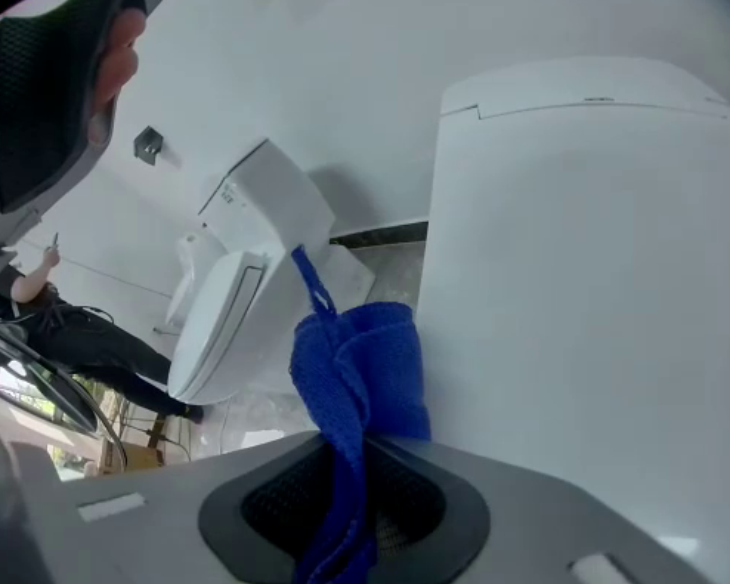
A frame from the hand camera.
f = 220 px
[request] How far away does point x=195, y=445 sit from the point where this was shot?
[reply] 3.4 ft
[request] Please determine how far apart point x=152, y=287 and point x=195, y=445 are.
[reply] 4.6 ft
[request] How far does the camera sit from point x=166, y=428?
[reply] 4.5 ft
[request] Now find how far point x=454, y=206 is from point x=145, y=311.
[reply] 8.0 ft
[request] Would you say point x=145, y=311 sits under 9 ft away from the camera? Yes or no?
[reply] Yes
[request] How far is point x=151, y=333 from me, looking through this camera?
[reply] 5.0 ft
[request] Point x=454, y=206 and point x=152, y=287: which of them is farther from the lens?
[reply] Point x=152, y=287
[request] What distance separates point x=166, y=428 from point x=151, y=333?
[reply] 2.9 ft
